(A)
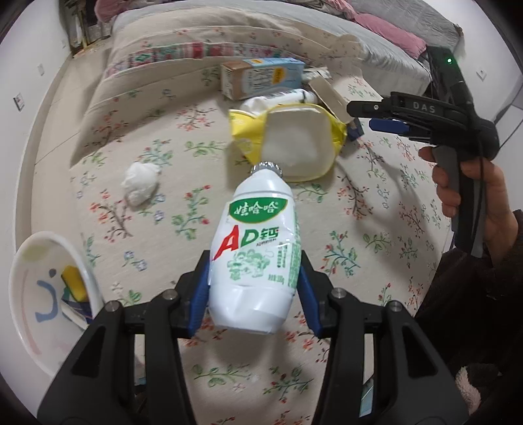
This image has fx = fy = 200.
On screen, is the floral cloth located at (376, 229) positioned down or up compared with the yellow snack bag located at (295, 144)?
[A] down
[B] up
[A]
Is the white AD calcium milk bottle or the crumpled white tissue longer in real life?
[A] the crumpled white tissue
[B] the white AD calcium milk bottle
[B]
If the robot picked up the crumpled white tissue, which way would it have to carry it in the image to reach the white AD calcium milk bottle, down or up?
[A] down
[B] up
[A]
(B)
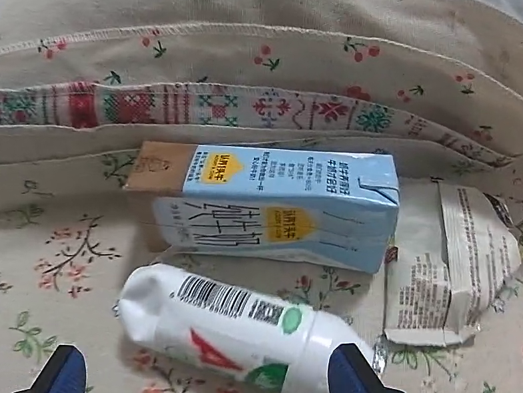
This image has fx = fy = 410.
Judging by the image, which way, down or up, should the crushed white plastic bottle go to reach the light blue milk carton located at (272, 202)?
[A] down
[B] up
[B]
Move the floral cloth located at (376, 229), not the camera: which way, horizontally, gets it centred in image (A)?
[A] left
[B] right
[A]
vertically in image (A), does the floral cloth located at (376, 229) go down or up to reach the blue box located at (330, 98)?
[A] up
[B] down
[A]
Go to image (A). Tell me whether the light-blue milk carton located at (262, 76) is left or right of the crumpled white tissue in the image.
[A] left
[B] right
[B]
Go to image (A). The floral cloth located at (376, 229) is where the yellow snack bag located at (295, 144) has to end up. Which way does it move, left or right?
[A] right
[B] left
[A]
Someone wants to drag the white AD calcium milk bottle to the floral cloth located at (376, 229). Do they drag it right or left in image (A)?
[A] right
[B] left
[A]
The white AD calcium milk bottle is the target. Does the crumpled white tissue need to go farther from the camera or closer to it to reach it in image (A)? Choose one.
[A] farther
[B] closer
[B]
